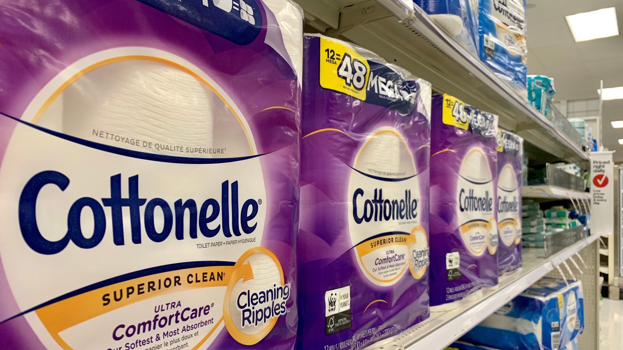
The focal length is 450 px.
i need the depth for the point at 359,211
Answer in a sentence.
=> It's roughly 522 mm from the lens.
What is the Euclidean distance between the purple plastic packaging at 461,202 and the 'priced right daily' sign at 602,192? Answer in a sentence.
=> They're about 1887 mm apart.
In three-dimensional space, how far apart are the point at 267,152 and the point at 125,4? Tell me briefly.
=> About 164 mm.
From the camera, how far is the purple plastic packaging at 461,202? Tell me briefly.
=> About 734 mm.
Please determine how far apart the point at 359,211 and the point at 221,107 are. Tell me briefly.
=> Somewhere around 213 mm.
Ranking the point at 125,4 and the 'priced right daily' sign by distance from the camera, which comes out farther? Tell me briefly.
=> The 'priced right daily' sign, I'd say.
